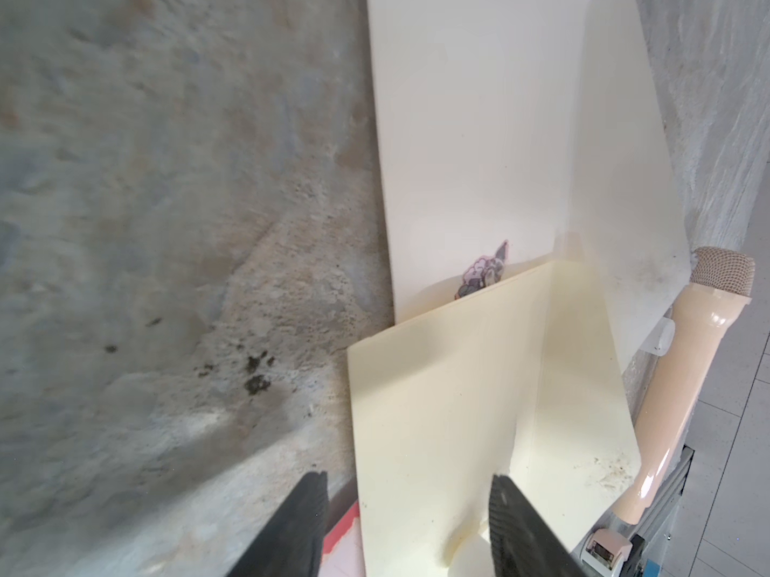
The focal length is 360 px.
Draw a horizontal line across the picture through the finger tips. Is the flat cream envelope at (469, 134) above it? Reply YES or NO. YES
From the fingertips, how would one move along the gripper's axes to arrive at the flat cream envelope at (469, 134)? right 2.1 centimeters; up 7.5 centimeters; forward 6.8 centimeters
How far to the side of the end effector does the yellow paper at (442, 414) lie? right 1.4 centimeters
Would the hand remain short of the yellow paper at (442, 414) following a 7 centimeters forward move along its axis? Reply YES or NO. NO
